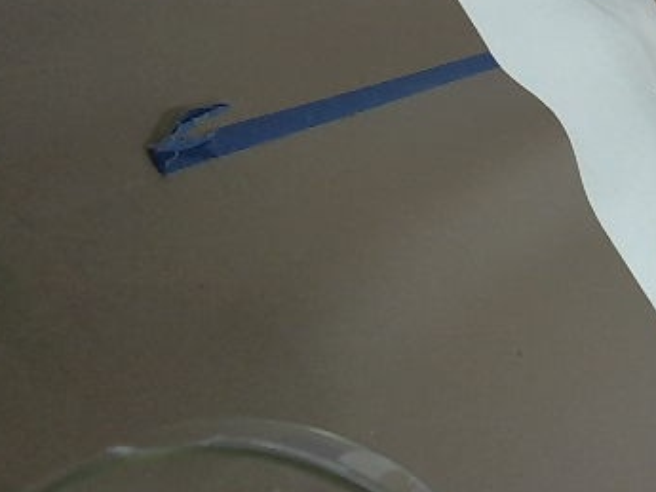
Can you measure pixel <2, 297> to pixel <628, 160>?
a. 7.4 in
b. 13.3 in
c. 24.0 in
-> c
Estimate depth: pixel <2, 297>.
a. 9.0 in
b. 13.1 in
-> a
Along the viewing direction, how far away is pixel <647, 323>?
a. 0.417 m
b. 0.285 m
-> a
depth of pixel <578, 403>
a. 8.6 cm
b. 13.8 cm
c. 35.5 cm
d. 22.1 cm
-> c
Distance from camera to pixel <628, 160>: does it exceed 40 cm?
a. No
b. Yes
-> b
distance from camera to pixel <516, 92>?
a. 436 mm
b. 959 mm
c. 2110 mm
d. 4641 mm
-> a
